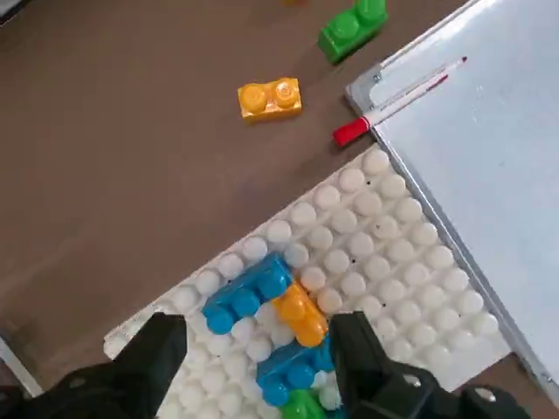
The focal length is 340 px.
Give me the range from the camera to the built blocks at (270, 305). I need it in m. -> That's 0.366 meters.
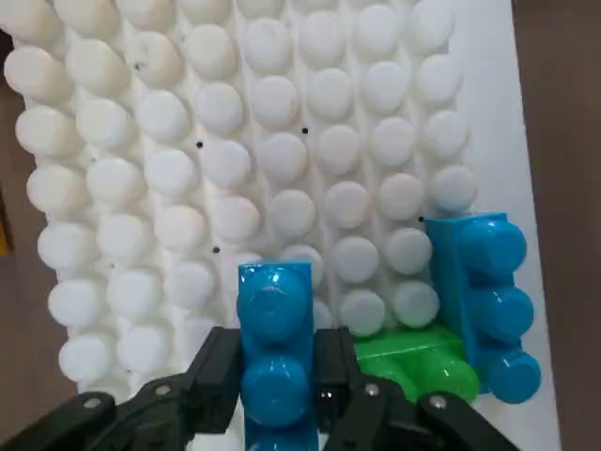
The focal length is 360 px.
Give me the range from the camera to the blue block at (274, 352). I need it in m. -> That's 0.126 meters.
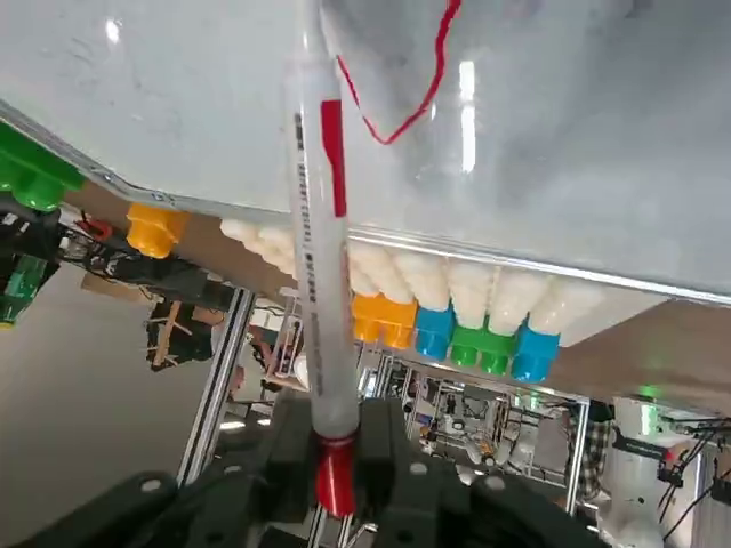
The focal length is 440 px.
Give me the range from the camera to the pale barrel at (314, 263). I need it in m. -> That's 0.104 meters.
